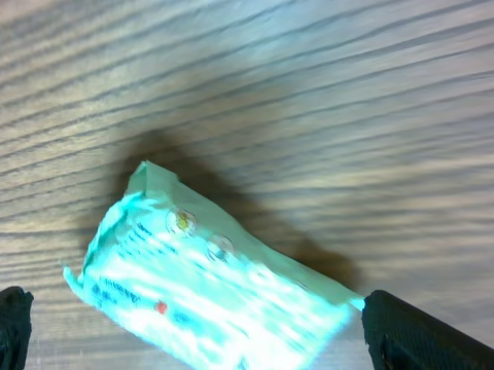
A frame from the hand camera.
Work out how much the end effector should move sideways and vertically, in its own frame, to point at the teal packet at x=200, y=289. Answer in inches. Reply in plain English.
In the end effector's frame, pointing the fingers straight at the teal packet at x=200, y=289 calls for a shift of 0.1in to the left and 1.1in down.
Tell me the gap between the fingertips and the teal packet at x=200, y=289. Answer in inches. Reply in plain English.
From the end effector fingertips to the teal packet at x=200, y=289 it is 1.8in.
